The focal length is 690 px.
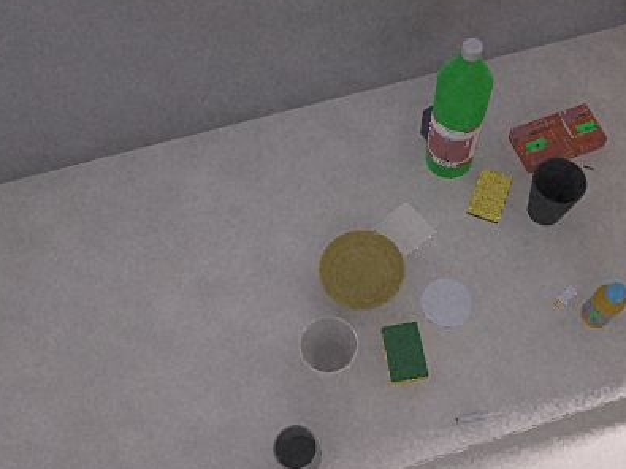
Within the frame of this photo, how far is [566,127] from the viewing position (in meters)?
1.254

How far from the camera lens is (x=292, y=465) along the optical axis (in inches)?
41.77

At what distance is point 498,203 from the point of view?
1206 mm

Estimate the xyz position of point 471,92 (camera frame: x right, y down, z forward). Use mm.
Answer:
(244, -217, 1042)

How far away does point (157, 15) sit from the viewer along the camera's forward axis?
1.060m

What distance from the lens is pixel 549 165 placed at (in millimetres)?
1157

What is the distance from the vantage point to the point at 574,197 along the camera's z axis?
115.9 centimetres

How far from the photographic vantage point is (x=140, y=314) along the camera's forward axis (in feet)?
3.906

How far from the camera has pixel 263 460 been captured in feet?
3.515

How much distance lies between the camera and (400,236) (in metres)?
1.215

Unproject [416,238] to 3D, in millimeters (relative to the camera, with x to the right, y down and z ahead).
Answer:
(185, 7, 1212)

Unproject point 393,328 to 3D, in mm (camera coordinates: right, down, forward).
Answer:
(134, 155, 1116)
